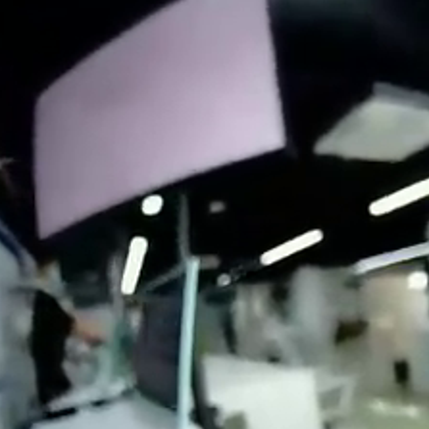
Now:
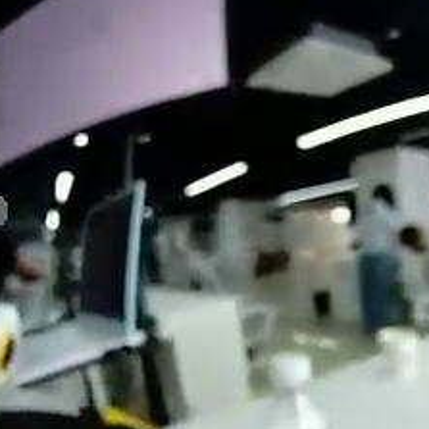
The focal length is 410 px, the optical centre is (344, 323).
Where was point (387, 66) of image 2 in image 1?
out of view
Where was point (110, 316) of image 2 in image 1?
[166, 405]
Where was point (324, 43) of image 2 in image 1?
[387, 104]
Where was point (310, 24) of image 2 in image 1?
[371, 84]
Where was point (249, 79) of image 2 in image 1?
[315, 146]
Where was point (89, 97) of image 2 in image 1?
[140, 161]
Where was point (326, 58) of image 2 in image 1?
[391, 120]
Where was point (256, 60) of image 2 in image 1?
[321, 125]
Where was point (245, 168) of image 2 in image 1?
[320, 235]
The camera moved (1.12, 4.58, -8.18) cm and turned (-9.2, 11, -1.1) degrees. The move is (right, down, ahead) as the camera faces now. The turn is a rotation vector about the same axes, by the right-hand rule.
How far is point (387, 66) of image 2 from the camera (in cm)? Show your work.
Same point in image 1: out of view, so can't triangulate
Estimated depth ≈ 286.3 cm
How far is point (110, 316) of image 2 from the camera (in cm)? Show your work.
Same point in image 1: (166, 405)
Lens distortion: too large to triangulate
Estimated depth ≈ 62.5 cm
